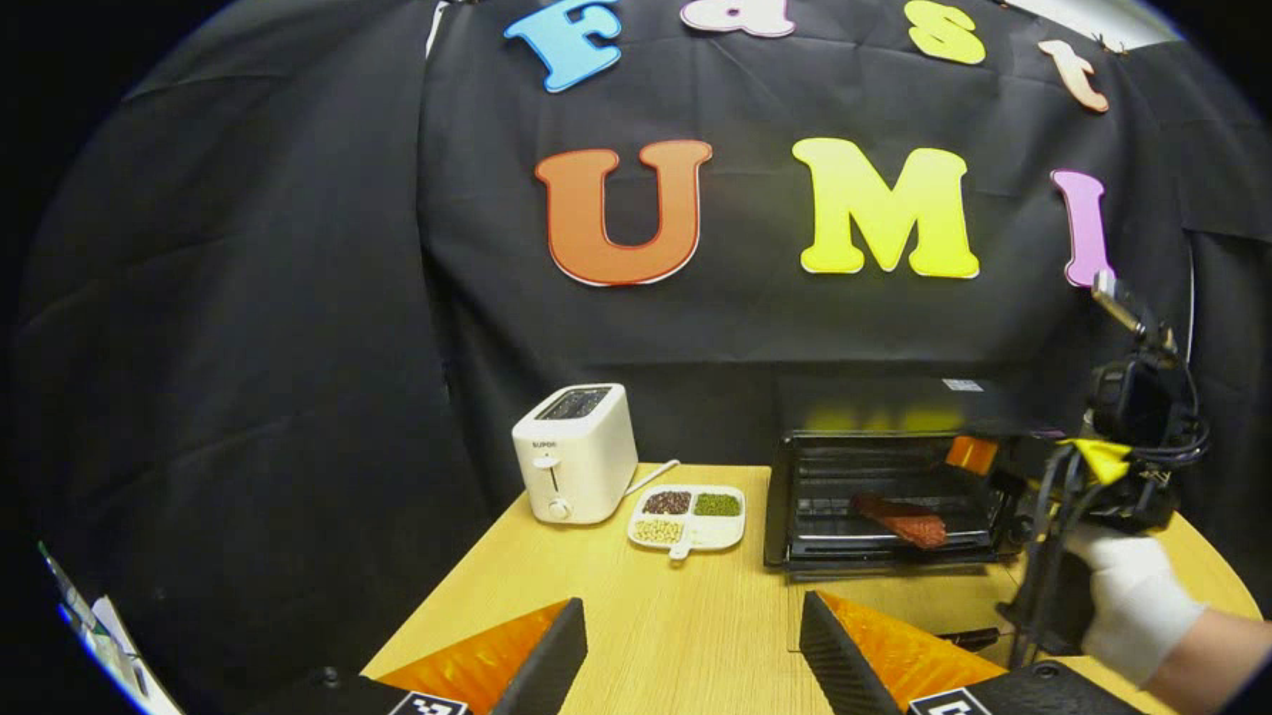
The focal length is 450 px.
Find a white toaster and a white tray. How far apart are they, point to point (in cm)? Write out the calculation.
White toaster: pixel (571, 435), depth ≈ 50.9 cm
White tray: pixel (705, 530), depth ≈ 54.1 cm
Gap across the image ≈ 20.5 cm
Depth gap = 54.1 − 50.9 = 3.2 cm
Straight-line distance = √(gap across the image² + depth gap²) = √(20.5² + 3.2²) = 20.7 cm
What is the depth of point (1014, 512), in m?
0.398
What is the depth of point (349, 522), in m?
0.508
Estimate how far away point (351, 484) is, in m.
0.516
